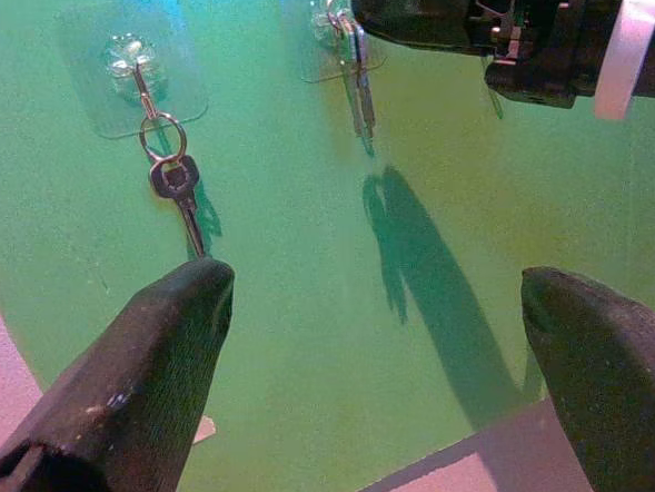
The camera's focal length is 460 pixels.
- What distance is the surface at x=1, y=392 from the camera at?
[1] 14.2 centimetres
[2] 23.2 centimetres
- 2
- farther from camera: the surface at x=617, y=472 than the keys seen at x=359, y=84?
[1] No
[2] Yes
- 1
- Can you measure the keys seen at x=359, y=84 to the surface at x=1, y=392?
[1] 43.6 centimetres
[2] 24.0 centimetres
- 2
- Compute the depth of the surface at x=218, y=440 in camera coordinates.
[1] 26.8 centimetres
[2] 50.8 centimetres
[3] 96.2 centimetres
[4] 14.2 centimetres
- 1
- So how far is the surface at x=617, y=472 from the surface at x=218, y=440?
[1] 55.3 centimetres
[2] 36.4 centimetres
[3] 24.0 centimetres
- 3
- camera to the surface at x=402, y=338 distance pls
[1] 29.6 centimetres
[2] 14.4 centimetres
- 1
